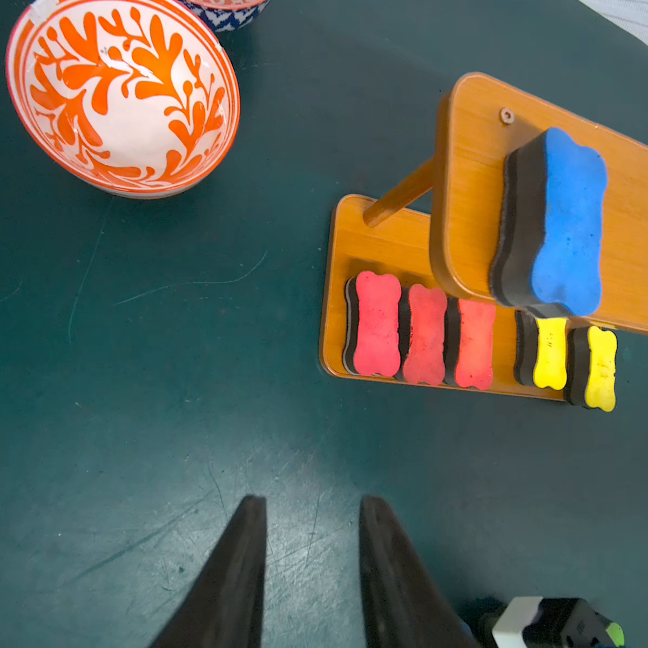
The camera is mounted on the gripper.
the red eraser @ column 372, row 291 measured width (inches): 1.5
object length the red eraser @ column 372, row 291 (inches): 2.7
